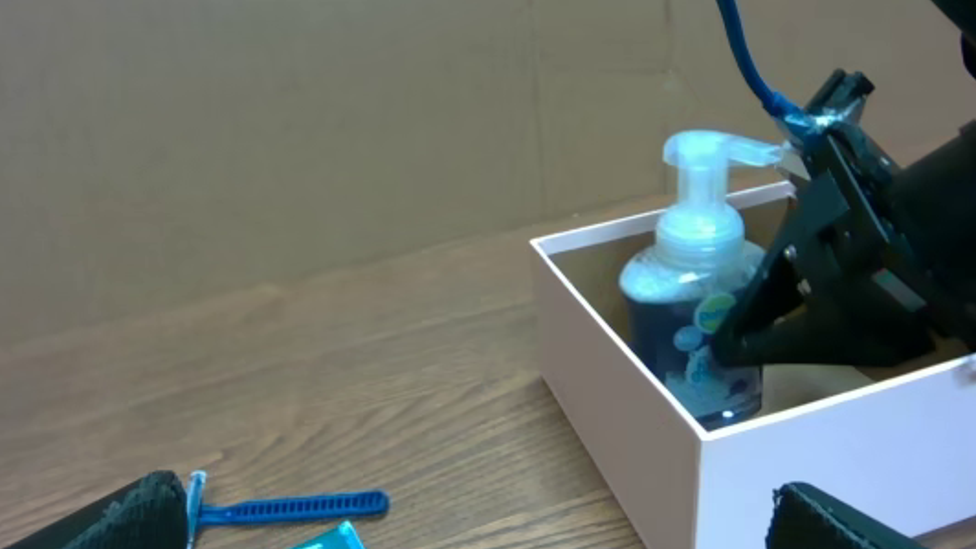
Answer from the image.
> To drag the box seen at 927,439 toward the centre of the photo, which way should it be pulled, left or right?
left
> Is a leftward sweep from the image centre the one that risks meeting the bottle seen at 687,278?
no
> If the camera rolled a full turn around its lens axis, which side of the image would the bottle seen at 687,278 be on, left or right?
right
